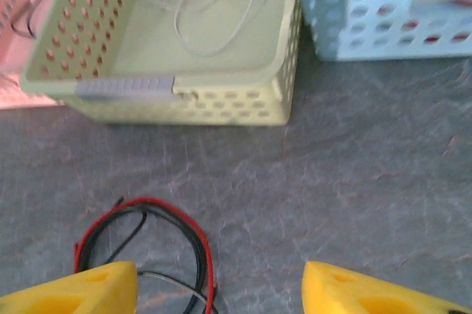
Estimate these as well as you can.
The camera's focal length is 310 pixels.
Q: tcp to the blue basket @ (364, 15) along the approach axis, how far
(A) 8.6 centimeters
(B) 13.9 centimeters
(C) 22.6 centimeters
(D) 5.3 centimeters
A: B
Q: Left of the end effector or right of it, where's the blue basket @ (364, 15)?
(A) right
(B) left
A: A
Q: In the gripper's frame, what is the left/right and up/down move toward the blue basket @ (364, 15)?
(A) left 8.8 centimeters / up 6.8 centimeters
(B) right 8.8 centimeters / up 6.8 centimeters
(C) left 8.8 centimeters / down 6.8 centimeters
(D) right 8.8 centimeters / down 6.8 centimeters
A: B
